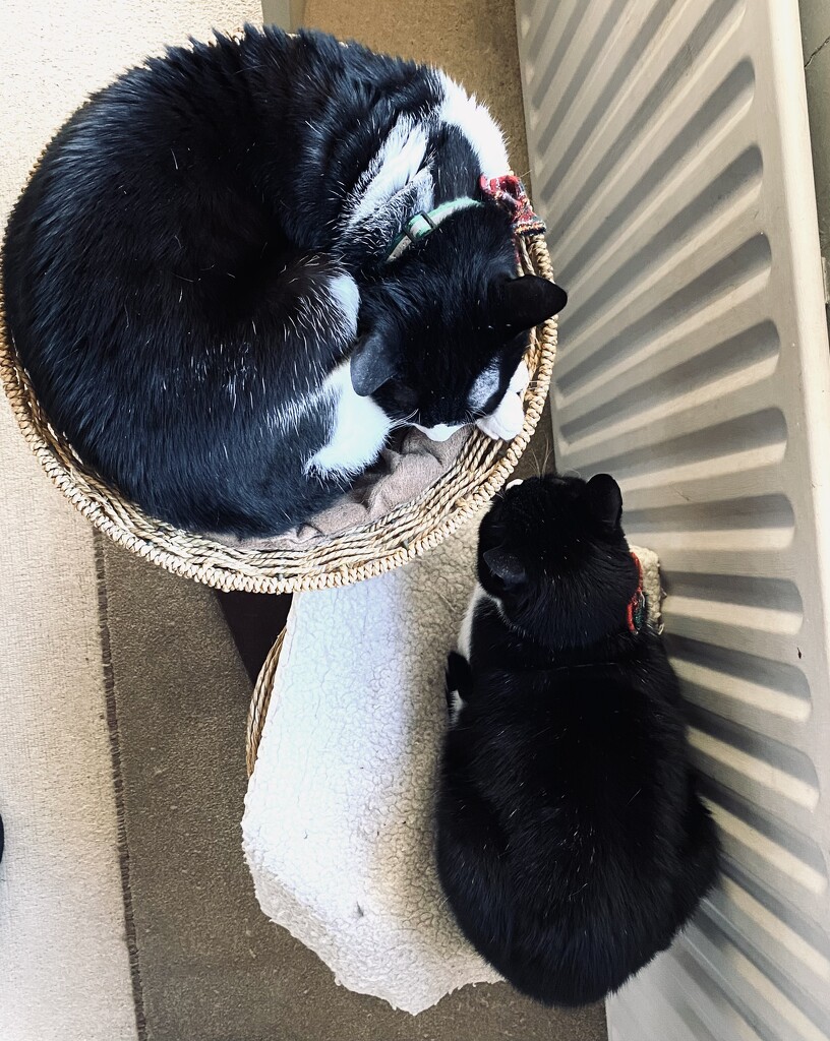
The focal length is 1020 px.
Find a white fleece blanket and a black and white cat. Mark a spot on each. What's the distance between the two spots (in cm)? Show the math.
White fleece blanket: at (367, 778), depth ≈ 84.0 cm
Black and white cat: at (566, 753), depth ≈ 75.3 cm
Gap across the image ≈ 15.5 cm
Depth gap = 84.0 − 75.3 = 8.7 cm
Total distance = √(gap across the image² + depth gap²) = √(15.5² + 8.7²) = 17.8 cm
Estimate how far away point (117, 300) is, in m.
0.686
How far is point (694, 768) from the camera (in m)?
0.777
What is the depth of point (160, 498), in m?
0.714
